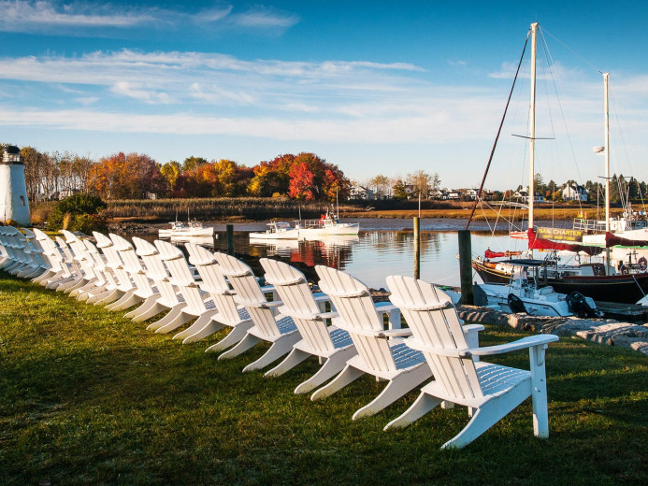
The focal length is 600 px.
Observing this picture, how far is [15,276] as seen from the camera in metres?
12.0

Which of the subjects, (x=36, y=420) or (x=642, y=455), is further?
(x=36, y=420)

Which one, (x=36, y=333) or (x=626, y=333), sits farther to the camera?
(x=626, y=333)

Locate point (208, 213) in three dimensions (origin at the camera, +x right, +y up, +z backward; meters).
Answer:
(-14.96, 3.83, -78.02)

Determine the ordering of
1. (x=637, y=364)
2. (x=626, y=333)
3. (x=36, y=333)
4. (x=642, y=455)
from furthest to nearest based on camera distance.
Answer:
(x=626, y=333), (x=36, y=333), (x=637, y=364), (x=642, y=455)

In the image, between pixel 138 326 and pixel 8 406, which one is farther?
pixel 138 326

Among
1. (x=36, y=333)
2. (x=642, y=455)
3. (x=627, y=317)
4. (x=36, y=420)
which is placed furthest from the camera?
(x=627, y=317)

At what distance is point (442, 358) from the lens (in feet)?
11.8

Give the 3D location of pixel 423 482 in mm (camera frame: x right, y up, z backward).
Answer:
(511, -1238, -3089)

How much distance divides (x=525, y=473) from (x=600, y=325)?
7.84 metres

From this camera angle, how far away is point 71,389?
4.74 metres

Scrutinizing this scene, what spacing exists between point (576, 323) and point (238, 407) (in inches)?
300

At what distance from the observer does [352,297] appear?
4112mm

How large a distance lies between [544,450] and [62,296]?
7973mm

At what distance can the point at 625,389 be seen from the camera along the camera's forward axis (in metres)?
4.66

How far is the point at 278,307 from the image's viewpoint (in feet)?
17.9

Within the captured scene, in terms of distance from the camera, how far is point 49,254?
1057 centimetres

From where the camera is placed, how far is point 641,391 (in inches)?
181

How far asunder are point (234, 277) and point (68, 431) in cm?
194

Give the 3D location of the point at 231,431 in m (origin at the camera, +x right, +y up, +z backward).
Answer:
(-0.59, -1.20, -3.83)

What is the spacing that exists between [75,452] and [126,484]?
1.94ft

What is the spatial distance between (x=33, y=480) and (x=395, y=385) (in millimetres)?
2224

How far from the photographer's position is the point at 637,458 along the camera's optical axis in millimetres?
3307
